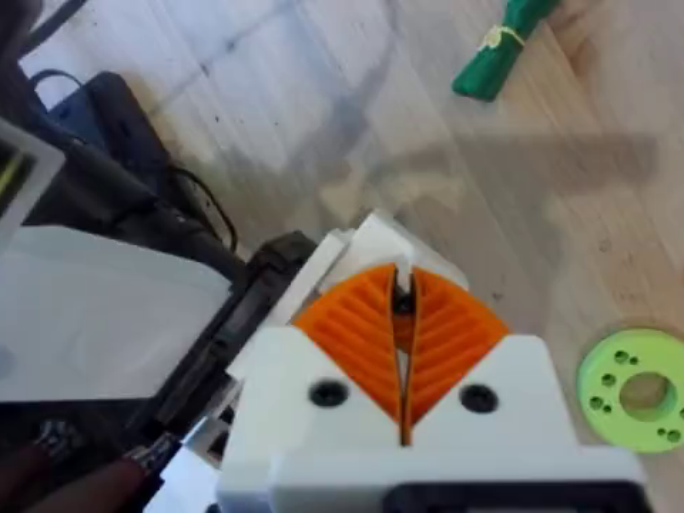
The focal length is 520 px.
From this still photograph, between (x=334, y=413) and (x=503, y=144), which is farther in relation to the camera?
(x=503, y=144)

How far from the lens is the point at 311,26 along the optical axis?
0.376m

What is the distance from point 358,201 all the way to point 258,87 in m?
0.113

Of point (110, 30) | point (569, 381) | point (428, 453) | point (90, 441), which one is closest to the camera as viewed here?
point (428, 453)

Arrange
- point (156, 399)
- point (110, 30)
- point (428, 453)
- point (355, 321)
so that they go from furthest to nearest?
point (110, 30)
point (156, 399)
point (355, 321)
point (428, 453)

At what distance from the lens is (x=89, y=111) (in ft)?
1.372

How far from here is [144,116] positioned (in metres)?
0.418

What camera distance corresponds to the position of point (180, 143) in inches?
16.49

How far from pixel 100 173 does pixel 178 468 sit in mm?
134

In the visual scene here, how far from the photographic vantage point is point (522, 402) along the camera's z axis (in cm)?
11.3

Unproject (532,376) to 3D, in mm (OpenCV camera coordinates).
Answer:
(45, 28, 120)

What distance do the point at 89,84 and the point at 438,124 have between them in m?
0.270

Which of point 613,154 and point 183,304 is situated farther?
point 613,154

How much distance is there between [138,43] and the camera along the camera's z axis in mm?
412

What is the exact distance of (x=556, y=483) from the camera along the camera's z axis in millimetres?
86

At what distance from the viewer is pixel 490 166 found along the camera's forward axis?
14.28 inches

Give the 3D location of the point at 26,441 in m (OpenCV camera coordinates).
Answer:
(-0.947, 0.557, 1.670)

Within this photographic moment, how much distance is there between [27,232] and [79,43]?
342mm

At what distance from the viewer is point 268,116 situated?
1.302ft

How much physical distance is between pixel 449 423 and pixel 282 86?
0.331 metres

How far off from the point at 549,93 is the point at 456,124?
6.6 cm

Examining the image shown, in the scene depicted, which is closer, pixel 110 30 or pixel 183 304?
pixel 183 304

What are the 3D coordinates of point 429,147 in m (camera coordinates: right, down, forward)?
(0.063, -0.079, 0.371)
